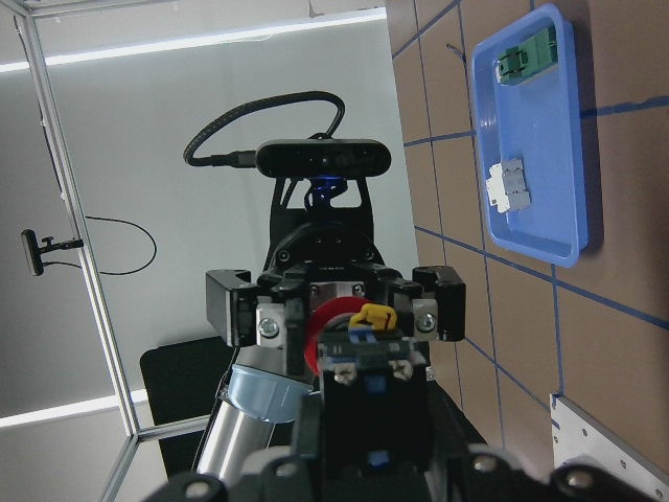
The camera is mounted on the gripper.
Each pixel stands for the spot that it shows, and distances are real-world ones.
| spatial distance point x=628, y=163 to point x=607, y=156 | 34 millimetres |
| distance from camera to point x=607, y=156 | 570 millimetres |
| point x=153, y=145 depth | 2248 millimetres |
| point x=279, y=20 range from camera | 2193 millimetres |
